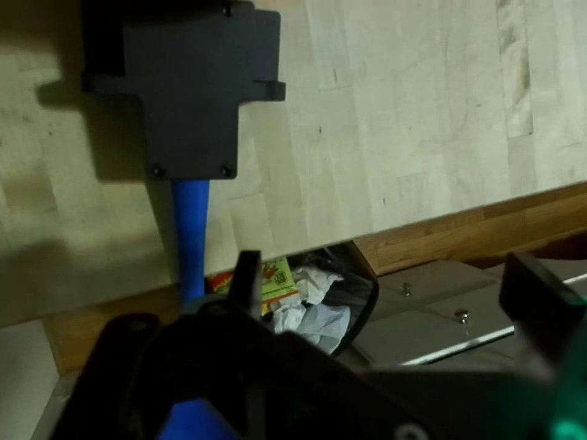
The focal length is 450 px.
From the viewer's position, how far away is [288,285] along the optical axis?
2.287ft

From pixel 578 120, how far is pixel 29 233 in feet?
1.274

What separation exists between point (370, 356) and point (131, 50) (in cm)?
79.1

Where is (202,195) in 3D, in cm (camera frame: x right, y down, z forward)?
(-5.1, -1.3, 25.1)

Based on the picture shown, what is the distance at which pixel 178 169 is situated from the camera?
230 mm

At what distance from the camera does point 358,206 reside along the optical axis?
30.5cm

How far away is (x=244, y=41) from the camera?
0.220 metres

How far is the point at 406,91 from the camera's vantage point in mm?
303

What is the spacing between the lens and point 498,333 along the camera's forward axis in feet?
2.857

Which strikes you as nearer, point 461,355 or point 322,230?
point 322,230

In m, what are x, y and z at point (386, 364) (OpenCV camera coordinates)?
(0.176, 0.273, 0.845)

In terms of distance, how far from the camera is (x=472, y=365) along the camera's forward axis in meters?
0.800

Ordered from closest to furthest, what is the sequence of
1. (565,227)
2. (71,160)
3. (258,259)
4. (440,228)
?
(258,259) < (71,160) < (440,228) < (565,227)

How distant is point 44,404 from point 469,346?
0.881 metres

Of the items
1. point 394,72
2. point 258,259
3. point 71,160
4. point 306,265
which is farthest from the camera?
point 306,265

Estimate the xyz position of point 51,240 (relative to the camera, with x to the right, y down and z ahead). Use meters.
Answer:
(-0.138, 0.012, 0.257)

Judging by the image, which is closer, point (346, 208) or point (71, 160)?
point (71, 160)

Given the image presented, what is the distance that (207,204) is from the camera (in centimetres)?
26.0

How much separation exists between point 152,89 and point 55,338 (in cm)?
107.8

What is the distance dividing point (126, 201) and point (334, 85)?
0.148m

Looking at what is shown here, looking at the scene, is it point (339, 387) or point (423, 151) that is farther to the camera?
point (423, 151)

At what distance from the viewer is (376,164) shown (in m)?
0.304
